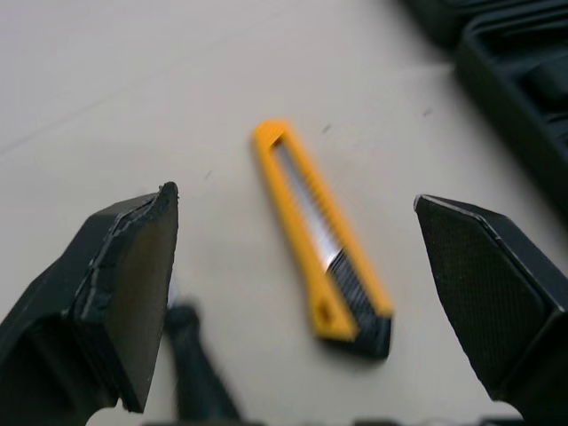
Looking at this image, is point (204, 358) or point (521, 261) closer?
point (521, 261)

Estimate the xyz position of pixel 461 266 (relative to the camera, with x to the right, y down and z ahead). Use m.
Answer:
(0.040, 0.013, 0.079)

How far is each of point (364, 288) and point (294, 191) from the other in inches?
2.56

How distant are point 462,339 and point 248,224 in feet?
0.41

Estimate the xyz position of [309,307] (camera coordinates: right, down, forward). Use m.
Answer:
(0.012, 0.044, 0.160)

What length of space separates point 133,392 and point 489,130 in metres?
0.22

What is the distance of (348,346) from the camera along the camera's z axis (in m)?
0.15

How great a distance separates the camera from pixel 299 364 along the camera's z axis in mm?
147

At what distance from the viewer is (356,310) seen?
152mm

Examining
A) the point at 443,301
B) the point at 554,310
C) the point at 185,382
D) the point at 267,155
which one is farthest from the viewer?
the point at 267,155

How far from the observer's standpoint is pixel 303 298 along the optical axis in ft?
0.53

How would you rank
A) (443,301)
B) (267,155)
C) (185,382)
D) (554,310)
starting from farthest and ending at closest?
(267,155), (185,382), (443,301), (554,310)

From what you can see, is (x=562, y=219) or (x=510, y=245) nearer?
(x=510, y=245)

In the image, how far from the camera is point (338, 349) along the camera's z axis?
0.15 m

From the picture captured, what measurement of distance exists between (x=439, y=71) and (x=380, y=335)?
0.18 metres

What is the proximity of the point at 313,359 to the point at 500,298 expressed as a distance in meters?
0.10

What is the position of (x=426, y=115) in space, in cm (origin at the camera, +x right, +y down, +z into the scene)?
(8.7, -5.8, 21.2)

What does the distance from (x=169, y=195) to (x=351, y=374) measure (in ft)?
0.34

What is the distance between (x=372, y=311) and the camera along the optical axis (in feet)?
0.49

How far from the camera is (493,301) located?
0.07m

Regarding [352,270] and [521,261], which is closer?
[521,261]

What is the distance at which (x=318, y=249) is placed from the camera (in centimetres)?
17.1

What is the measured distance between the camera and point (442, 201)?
3.42 inches
